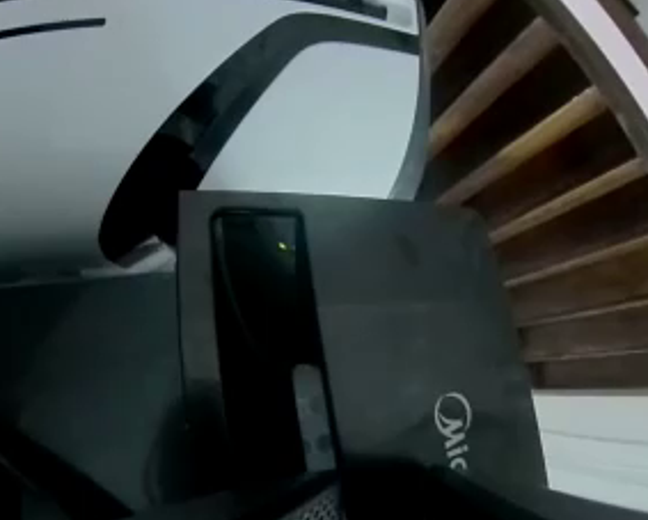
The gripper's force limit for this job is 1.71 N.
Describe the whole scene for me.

A dark grey, box-like appliance with a glossy black panel and a partly visible logo fills the middle of the view. Behind it on the left is a pale surface with a curved dark shape, and on the upper right are brown wooden steps that look like part of a staircase. The view is tilted and a bit blurry.

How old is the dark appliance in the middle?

I can't tell its age from a photo.

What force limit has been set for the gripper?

1.71 N

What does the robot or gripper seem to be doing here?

It seems to be reaching toward a dark appliance with a panel on its front, though the exact goal isn't clear.

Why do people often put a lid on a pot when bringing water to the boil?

The lid keeps heat in, so the water boils faster and uses less energy.

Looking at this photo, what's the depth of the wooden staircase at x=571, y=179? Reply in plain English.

Looking through the camera, the wooden staircase at x=571, y=179 is about 1.15 metres away.

